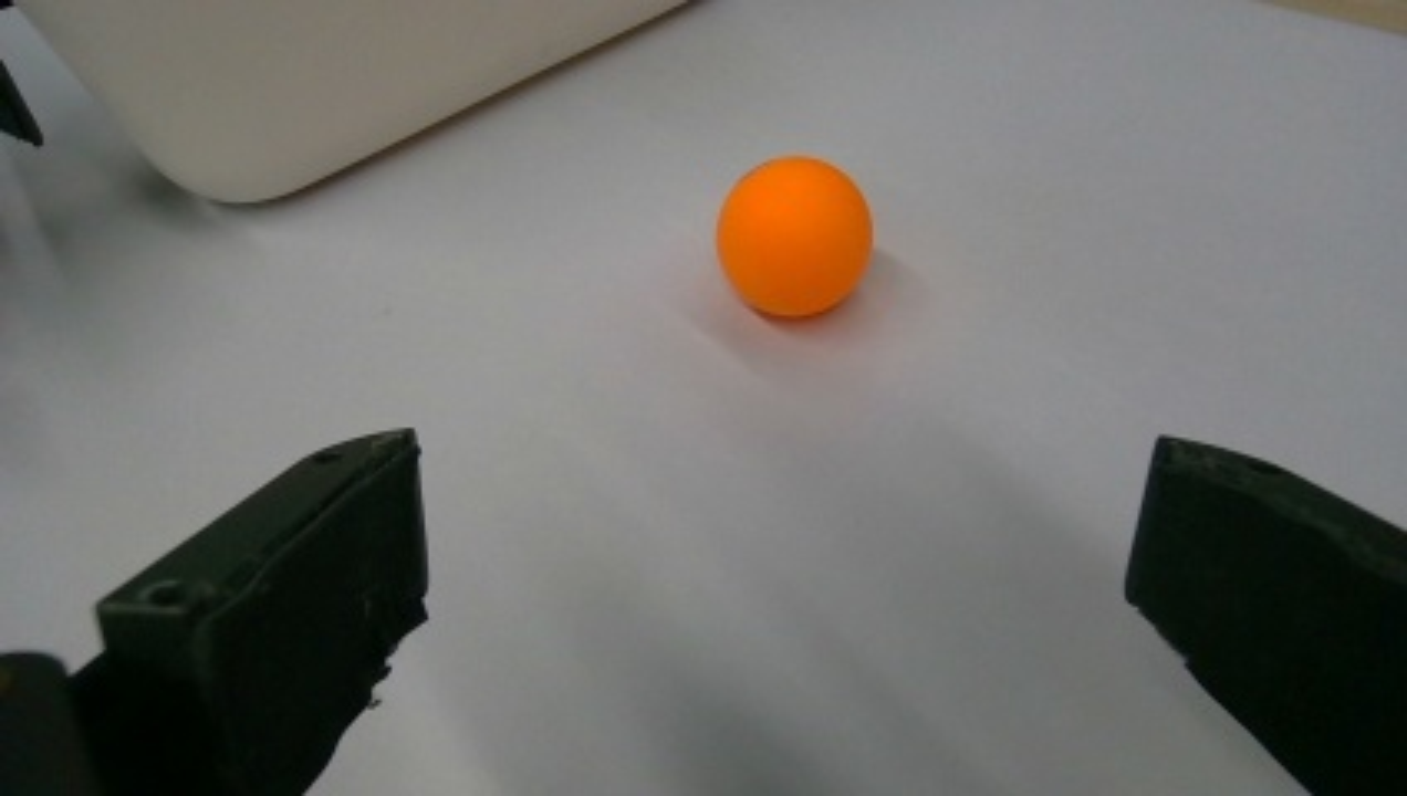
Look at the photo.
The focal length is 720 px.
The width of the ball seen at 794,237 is 3.8 centimeters.
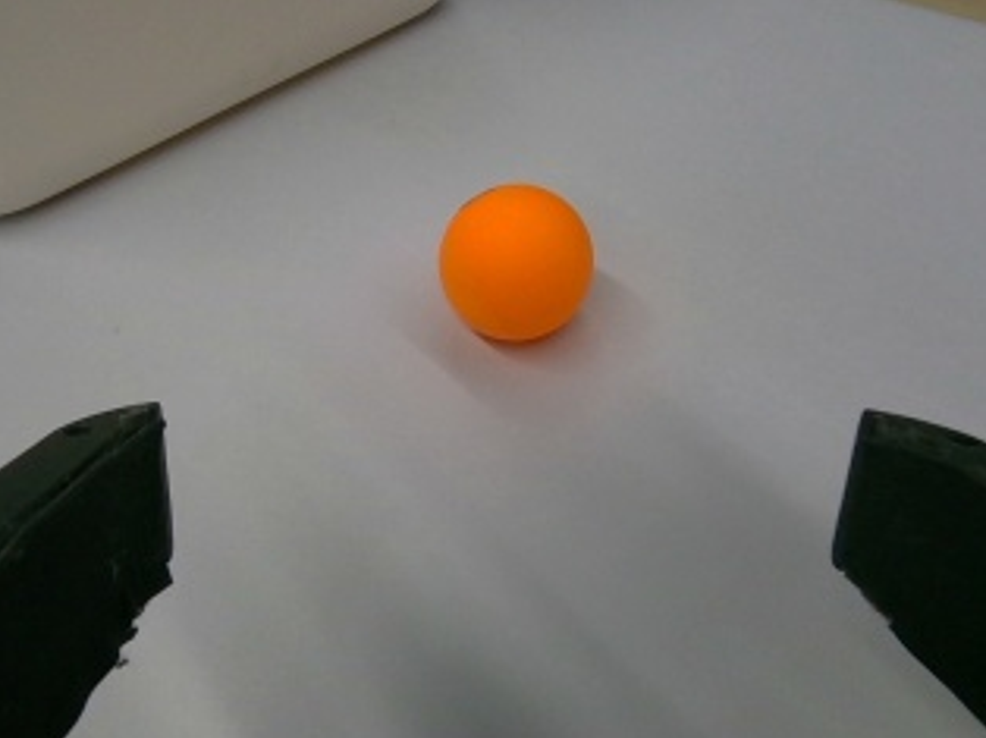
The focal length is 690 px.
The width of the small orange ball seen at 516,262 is 3.9 centimeters.
